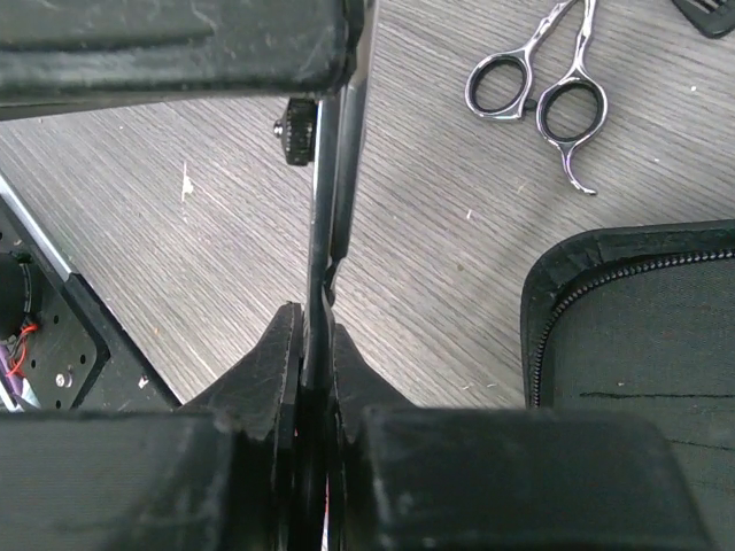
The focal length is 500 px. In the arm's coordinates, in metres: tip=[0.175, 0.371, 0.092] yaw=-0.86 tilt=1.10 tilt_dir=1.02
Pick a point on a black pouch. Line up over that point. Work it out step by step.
Black pouch: at (665, 307)
Spot straight below the gripper: (411, 336)
Gap right in the picture ≈ 0.090 m
Gap up in the picture ≈ 0.007 m
Picture right, in the arm's axes = (cos(yaw), sin(yaw)) = (cos(-0.86), sin(-0.86)) = (0.652, -0.758)
Picture up, in the arm's axes = (-sin(yaw), cos(yaw)) = (0.758, 0.652)
Move = gap right * picture right + gap up * picture up = 0.090 * (0.652, -0.758) + 0.007 * (0.758, 0.652) = (0.064, -0.064) m
Target = tip + move = (0.175, 0.371) + (0.064, -0.064) = (0.239, 0.307) m
Length of the move = sqrt(0.064^2 + (-0.064)^2) = 0.091 m
Lined up before moving (within 0.02 m)? 0.091 >= 0.02, so no
